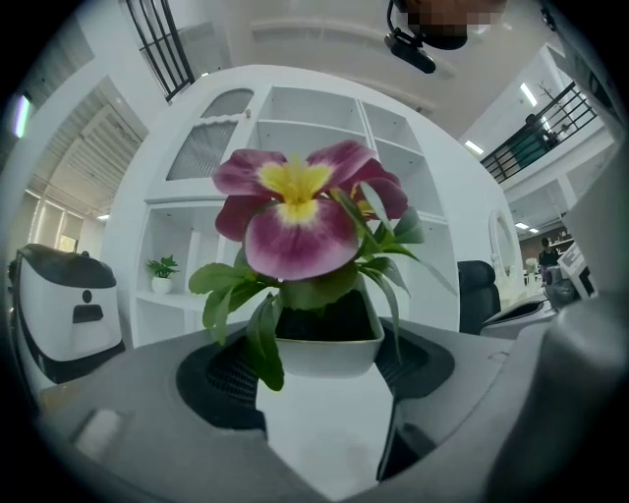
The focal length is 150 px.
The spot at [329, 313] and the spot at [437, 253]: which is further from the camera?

the spot at [437, 253]

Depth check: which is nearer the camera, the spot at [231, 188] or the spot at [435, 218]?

the spot at [231, 188]

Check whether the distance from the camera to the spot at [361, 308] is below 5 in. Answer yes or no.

yes

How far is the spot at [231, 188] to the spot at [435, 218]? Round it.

about 23 in

